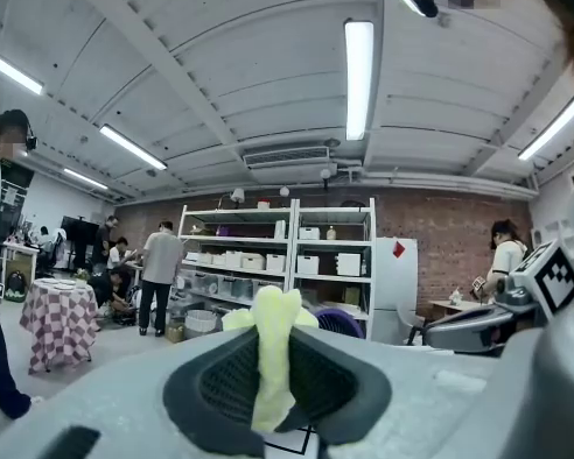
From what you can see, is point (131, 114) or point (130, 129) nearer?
point (131, 114)

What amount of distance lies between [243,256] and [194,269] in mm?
1249

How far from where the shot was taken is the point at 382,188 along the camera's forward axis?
2822mm

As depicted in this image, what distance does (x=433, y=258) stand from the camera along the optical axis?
2343 millimetres

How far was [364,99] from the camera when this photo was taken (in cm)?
132.6

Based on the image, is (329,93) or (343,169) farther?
(343,169)

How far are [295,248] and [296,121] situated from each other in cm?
167.3

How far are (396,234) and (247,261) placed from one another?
2.293 metres

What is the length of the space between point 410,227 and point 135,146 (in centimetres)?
443.3

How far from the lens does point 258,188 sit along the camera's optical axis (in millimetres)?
3229

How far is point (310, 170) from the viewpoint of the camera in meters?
2.692

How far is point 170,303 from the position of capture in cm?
221.7

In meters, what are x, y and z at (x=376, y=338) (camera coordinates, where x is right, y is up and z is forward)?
(1.048, -1.238, 1.720)

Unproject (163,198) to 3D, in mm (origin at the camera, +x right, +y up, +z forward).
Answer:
(-3206, 849, 3975)

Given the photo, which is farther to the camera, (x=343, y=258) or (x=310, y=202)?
(x=310, y=202)

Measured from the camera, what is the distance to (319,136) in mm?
2375

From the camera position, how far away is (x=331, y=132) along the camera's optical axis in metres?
2.238

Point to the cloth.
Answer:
[273,341]
